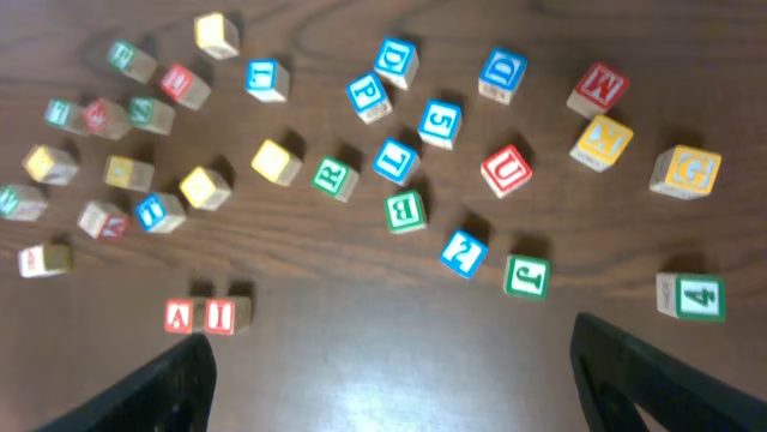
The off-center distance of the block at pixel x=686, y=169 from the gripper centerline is 9 inches to the right.
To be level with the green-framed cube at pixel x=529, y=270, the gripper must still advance 7 inches.
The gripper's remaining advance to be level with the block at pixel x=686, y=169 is 8 inches.
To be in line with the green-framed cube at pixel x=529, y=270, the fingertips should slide 5 inches to the right.
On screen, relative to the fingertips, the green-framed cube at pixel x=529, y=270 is higher.
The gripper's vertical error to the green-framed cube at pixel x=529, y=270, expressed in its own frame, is 4 inches down.
